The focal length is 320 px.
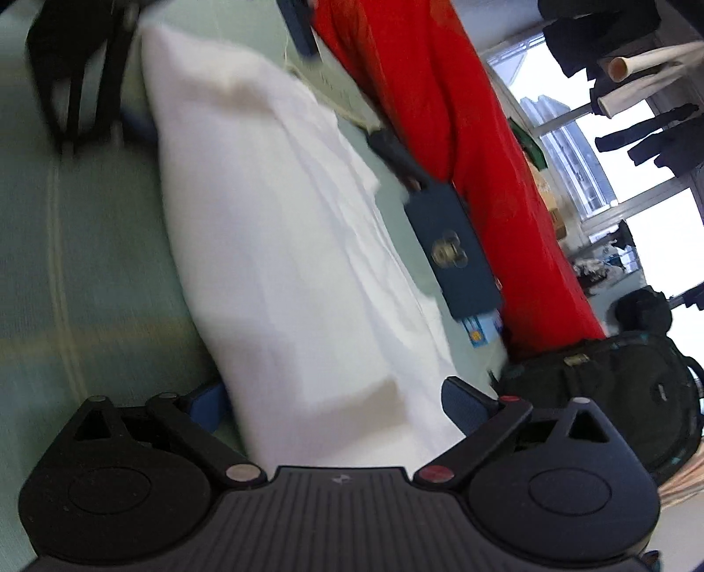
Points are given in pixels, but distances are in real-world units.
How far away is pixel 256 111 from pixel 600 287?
1.689 meters

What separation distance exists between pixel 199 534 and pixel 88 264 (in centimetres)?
11.7

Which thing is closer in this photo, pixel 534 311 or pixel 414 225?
pixel 414 225

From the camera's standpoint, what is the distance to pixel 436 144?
561 mm

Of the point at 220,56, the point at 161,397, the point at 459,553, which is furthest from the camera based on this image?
the point at 220,56

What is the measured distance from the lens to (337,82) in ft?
1.640

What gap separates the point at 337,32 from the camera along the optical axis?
556 millimetres

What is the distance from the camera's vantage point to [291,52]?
392 mm

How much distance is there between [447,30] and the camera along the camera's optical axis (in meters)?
0.592

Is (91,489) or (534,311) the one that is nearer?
(91,489)

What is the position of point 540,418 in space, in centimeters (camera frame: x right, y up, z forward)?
(5.8, -3.4, 7.8)

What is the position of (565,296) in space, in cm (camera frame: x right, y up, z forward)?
(45.2, 1.1, 54.4)

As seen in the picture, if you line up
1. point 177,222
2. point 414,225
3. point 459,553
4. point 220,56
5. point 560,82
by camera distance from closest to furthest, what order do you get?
1. point 459,553
2. point 177,222
3. point 220,56
4. point 414,225
5. point 560,82

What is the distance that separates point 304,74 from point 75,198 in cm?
40.9

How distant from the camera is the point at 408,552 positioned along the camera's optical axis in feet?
0.123

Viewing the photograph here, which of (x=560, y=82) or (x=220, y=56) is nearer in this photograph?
(x=220, y=56)

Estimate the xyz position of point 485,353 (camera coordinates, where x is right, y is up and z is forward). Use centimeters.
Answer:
(24.7, -8.7, 51.4)

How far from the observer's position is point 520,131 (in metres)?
1.489

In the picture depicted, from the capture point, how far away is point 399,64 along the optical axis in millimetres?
550

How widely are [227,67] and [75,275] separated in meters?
0.231

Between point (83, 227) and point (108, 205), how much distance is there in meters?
0.018

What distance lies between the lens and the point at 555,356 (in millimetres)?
493

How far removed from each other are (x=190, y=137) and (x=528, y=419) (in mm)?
217
